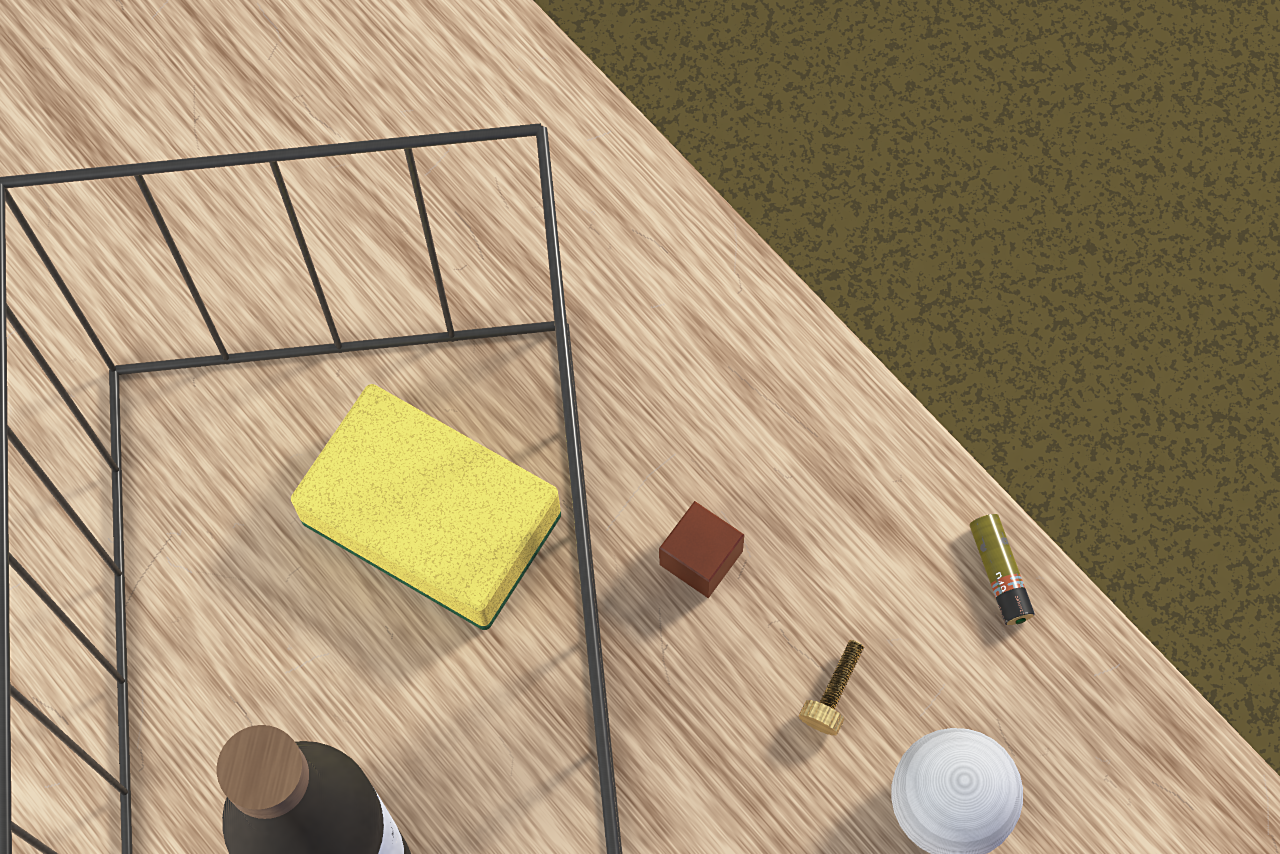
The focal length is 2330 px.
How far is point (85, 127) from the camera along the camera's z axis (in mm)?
1163

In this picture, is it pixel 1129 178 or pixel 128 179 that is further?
pixel 1129 178

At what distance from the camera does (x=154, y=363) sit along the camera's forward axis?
1113mm

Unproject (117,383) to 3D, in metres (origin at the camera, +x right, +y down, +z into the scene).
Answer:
(-0.249, -0.021, 1.110)

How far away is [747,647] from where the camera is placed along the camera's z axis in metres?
1.066

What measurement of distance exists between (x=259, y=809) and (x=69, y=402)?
0.269 m

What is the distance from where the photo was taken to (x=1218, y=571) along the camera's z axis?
204.2 cm

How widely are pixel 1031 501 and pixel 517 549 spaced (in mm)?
1097

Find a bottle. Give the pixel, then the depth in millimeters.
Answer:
[299,799], 827 millimeters

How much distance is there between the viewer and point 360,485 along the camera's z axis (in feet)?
3.471

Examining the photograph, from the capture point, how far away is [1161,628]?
6.645 ft

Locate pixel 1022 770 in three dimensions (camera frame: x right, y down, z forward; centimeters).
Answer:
(17.1, 15.4, 104.5)

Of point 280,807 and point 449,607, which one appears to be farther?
point 449,607

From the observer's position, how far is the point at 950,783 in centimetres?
98.6

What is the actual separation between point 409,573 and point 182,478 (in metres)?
0.129

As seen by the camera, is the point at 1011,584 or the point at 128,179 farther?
the point at 128,179

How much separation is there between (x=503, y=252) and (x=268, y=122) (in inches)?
5.46

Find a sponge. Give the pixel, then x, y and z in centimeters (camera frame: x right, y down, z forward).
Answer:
(427, 506), at (-9.6, 3.6, 105.4)

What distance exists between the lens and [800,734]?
1052 mm
